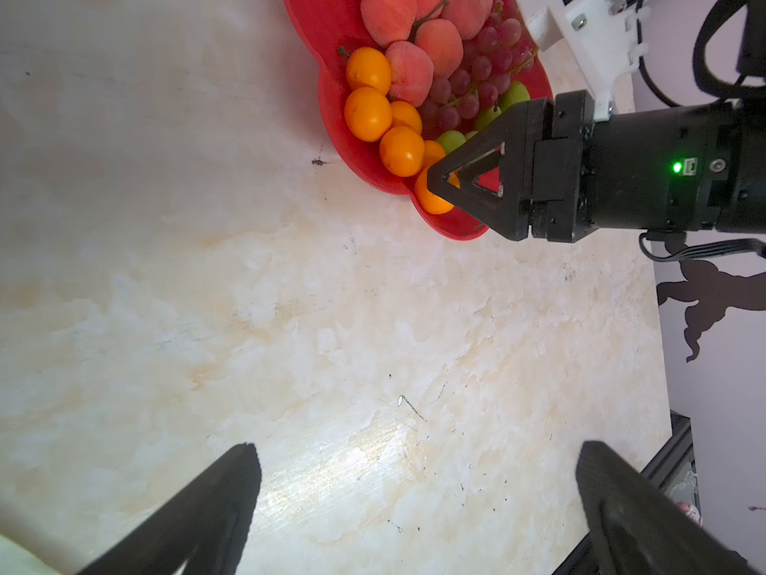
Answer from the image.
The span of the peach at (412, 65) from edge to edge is 0.031 meters.
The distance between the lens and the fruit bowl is 0.221 meters.
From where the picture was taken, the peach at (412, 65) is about 0.246 meters away.
